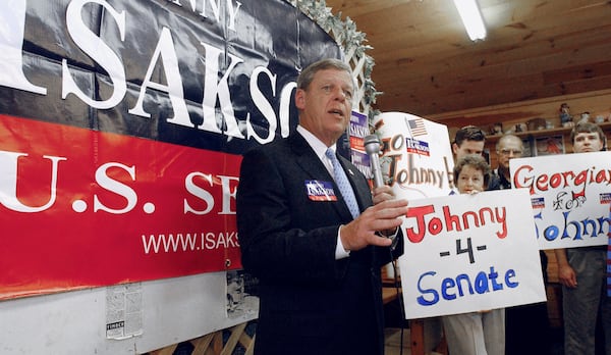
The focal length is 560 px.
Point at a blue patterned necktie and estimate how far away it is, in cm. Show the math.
Location: (343, 184)
Edges: (329, 148), (356, 216)
Span in pixels = √((356 − 329)² + (216 − 148)²) = 73 px
Actual span ≈ 21.7 cm
Distance = focal length × actual span ÷ span in pixels = 560 × 21.7 ÷ 73 = 166.5 cm
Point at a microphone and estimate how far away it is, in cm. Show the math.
Location: (374, 158)
Edges: (370, 135), (379, 186)
Span in pixels = √((379 − 370)² + (186 − 135)²) = 52 px
Actual span ≈ 14.7 cm
Distance = focal length × actual span ÷ span in pixels = 560 × 14.7 ÷ 52 = 158.3 cm
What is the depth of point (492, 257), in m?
2.182
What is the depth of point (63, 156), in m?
1.431
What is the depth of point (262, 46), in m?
2.158
